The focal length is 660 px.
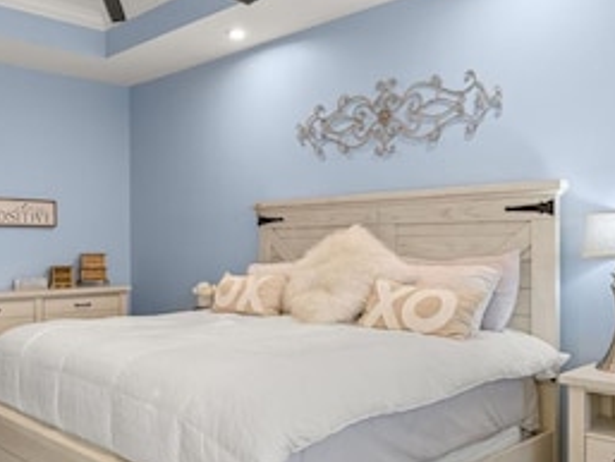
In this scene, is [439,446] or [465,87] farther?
[465,87]

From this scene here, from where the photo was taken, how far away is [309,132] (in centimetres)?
439

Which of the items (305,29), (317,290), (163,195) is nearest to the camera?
(317,290)

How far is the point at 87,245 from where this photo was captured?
17.6 ft

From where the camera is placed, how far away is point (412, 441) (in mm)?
2352

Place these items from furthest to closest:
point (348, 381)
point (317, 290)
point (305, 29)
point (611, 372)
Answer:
1. point (305, 29)
2. point (317, 290)
3. point (611, 372)
4. point (348, 381)

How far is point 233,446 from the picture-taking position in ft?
5.81

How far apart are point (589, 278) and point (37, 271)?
386 cm

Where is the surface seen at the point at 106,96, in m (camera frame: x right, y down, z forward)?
(-1.76, -1.16, 5.56)

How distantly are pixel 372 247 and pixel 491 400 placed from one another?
1118mm

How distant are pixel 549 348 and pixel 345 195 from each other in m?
1.51

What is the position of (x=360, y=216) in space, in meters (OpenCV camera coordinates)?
(0.28, -0.08, 4.01)

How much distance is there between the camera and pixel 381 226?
3.91m

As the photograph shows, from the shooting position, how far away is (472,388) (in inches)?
107

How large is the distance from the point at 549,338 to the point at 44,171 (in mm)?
3825

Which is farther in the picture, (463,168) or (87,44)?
(87,44)

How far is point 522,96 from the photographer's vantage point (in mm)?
3518

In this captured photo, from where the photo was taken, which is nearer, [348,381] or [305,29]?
[348,381]

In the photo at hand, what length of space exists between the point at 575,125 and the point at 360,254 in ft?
3.91

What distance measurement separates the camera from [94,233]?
17.8 feet

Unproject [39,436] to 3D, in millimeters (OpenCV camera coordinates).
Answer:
(-1016, 777, 2346)

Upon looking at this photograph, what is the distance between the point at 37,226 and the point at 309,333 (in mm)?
3001

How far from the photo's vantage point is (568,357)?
10.7 ft
